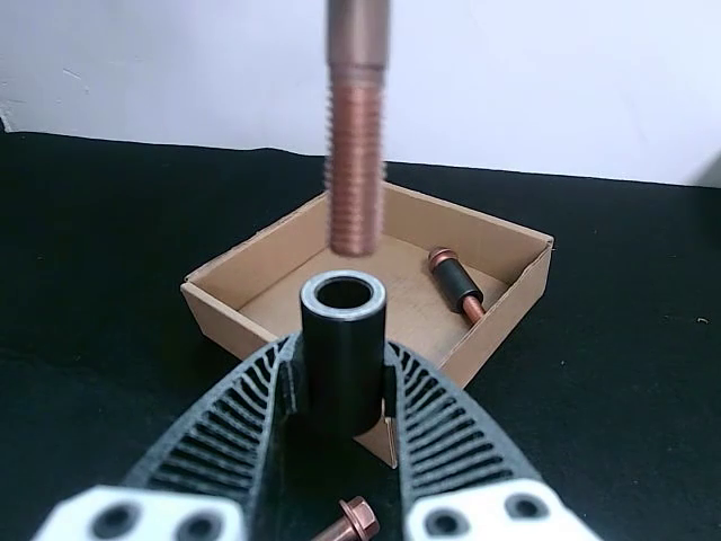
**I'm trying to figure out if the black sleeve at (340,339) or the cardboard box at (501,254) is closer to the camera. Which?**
black sleeve

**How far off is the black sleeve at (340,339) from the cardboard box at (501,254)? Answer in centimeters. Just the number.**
27.8

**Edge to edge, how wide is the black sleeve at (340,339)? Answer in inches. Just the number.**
0.7

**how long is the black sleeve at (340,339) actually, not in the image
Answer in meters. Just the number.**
0.042

